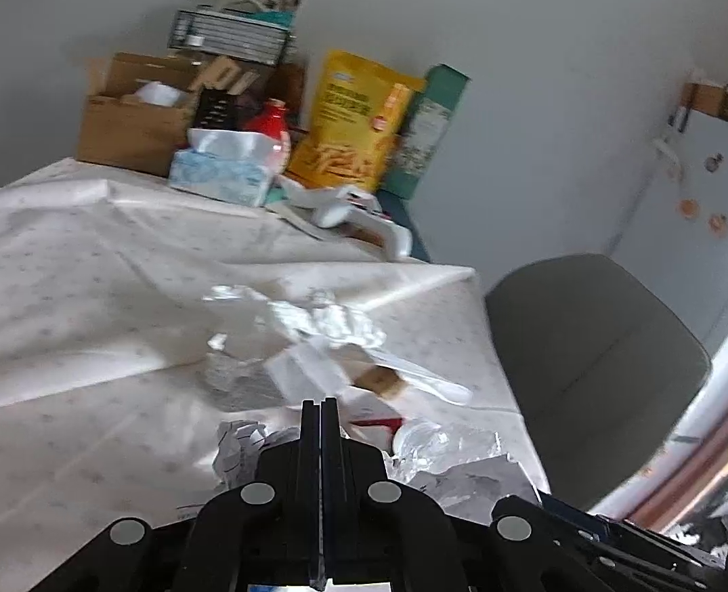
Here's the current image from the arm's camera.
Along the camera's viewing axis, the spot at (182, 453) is 230 millimetres out.
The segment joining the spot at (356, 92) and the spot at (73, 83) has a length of 790 millimetres.
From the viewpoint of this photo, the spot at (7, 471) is 155 millimetres away.
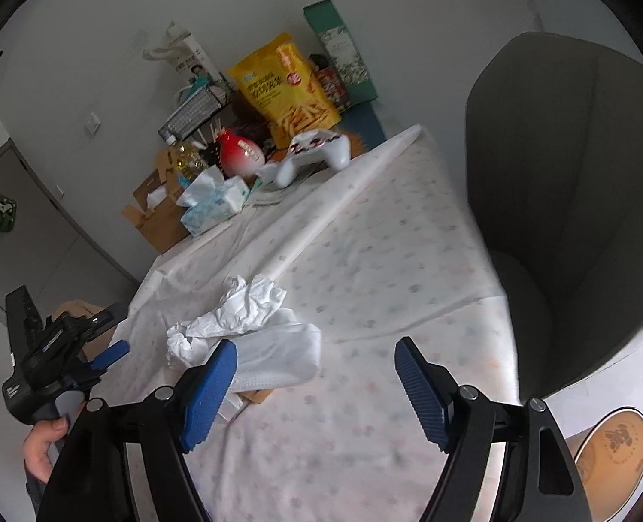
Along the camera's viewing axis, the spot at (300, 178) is 471 millimetres out.
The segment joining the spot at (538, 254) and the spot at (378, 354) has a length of 437 millimetres.
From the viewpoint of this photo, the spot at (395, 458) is 128 millimetres away.
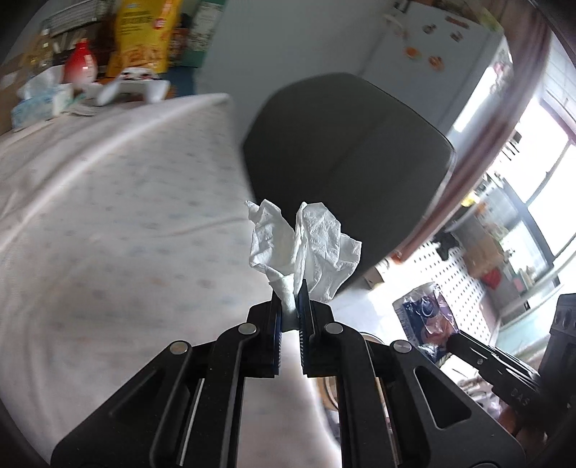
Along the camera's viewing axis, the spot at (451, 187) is 949 millimetres out.
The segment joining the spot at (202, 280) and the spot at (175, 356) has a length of 102 millimetres.
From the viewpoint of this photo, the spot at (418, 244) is 1190 millimetres away.
